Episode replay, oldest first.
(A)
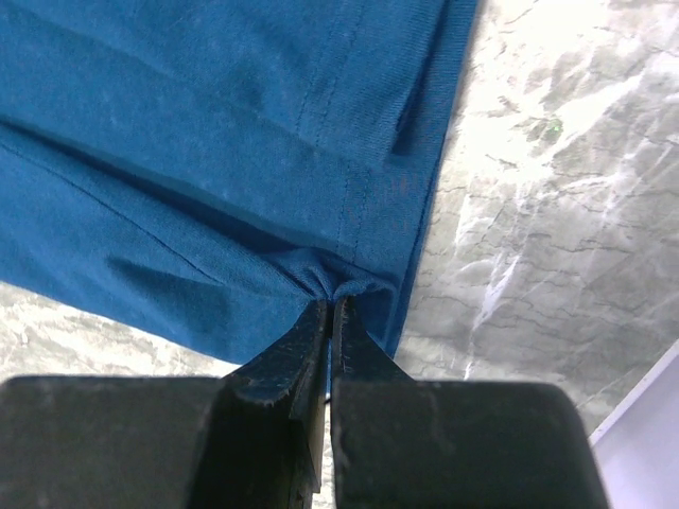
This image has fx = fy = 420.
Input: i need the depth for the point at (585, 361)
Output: 144mm.
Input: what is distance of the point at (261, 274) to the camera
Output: 153mm.
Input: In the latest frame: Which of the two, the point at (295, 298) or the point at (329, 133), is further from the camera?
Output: The point at (295, 298).
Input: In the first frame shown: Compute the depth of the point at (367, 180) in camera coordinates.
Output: 135mm.
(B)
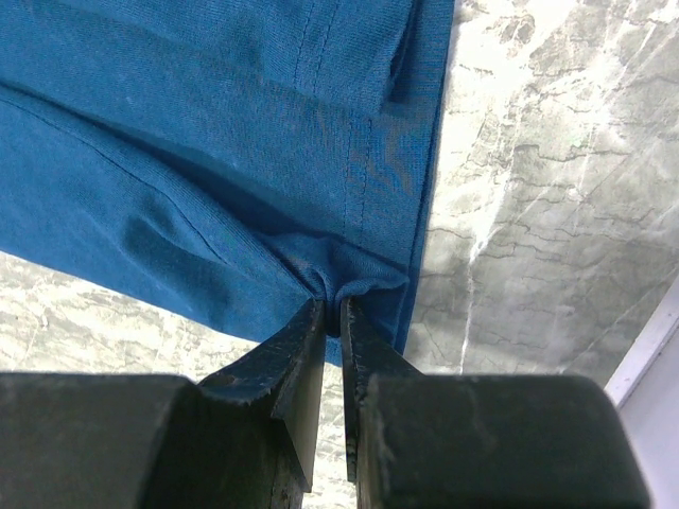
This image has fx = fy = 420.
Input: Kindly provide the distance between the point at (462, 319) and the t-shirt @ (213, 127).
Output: 112mm.
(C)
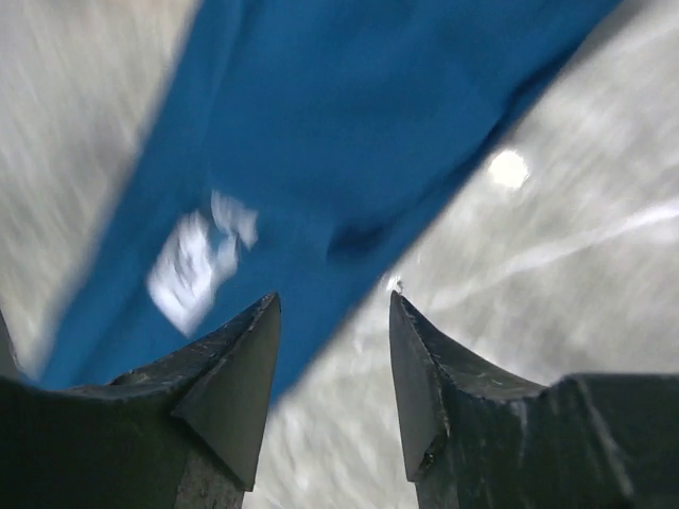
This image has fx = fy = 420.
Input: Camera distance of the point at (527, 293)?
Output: 211mm.
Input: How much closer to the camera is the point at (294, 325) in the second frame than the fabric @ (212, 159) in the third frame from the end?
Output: 35mm.
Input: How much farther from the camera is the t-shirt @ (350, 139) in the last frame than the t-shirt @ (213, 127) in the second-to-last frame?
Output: 95mm.
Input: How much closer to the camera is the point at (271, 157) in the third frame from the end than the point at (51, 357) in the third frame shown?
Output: 290mm.
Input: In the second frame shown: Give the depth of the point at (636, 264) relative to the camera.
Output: 126mm.
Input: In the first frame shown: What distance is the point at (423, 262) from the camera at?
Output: 142mm.
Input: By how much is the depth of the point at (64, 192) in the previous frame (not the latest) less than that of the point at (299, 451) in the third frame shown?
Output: 105mm.
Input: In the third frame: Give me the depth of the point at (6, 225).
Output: 493mm.
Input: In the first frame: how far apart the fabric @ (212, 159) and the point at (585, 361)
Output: 148mm.
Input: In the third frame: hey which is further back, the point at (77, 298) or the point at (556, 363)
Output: The point at (77, 298).
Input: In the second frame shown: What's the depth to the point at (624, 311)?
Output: 133mm.
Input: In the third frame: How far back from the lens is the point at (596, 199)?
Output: 196mm.
